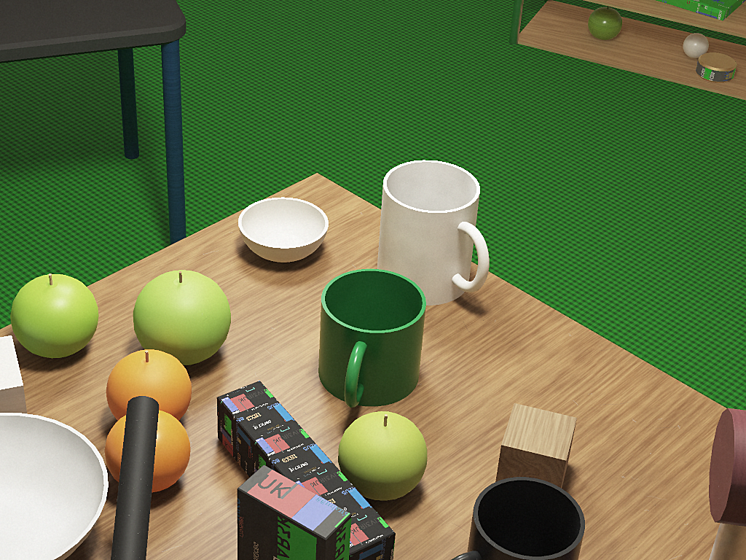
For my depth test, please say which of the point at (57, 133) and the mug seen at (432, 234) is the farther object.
Measured from the camera, the farther of the point at (57, 133) and the mug seen at (432, 234) is the point at (57, 133).
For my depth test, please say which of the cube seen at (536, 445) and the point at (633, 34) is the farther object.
Measured from the camera, the farther of the cube seen at (536, 445) and the point at (633, 34) is the point at (633, 34).
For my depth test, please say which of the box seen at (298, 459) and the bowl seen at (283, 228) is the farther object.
Measured from the camera, the farther of the box seen at (298, 459) and the bowl seen at (283, 228) is the bowl.
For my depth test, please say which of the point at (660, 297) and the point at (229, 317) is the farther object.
Measured from the camera, the farther of the point at (660, 297) and the point at (229, 317) is the point at (660, 297).
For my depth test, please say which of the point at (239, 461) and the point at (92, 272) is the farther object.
Measured from the camera, the farther of the point at (239, 461) and the point at (92, 272) is the point at (92, 272).
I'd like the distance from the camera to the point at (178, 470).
Looking through the camera, the point at (178, 470) is about 98.2 cm away.
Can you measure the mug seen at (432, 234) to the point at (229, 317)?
The distance separating the mug seen at (432, 234) and the point at (229, 317) is roughly 19.5 cm.
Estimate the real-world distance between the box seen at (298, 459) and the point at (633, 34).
Measured point to point, the box seen at (298, 459) and the point at (633, 34) are 232.0 cm apart.
